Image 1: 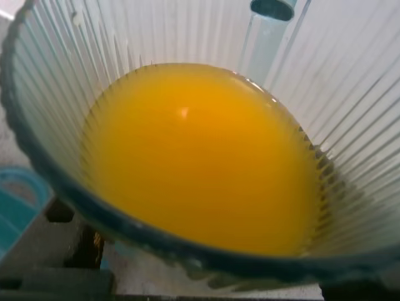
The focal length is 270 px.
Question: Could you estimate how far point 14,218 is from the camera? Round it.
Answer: 20cm

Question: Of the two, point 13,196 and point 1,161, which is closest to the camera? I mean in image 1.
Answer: point 13,196

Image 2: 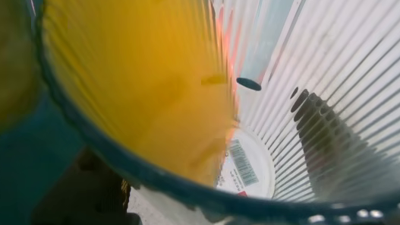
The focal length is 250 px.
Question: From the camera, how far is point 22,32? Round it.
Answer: 15cm

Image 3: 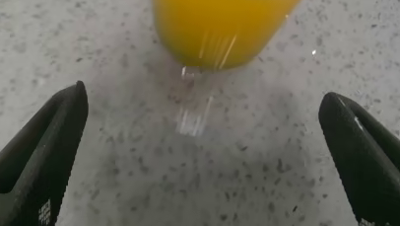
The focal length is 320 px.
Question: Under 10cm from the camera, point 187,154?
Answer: no

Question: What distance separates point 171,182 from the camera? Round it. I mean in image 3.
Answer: 16cm

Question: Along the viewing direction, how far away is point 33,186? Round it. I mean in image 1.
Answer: 19cm

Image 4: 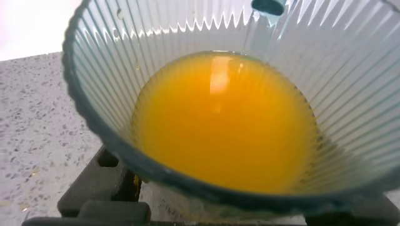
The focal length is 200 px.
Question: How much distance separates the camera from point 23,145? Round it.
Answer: 16cm

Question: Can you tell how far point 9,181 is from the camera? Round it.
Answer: 14cm

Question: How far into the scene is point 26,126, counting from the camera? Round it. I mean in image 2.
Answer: 17cm

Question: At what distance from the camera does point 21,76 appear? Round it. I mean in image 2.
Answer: 16cm

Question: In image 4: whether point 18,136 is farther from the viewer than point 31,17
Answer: no

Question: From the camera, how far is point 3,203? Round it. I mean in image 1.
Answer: 19cm

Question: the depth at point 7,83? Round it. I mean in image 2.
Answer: 15cm

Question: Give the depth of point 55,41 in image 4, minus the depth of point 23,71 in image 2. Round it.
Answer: 6cm

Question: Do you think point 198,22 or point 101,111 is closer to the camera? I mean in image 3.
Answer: point 198,22

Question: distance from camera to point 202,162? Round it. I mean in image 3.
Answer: 16cm

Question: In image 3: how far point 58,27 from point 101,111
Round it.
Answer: 6cm

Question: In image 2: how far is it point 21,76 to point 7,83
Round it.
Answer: 1cm

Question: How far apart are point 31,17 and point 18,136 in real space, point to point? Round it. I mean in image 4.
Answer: 11cm

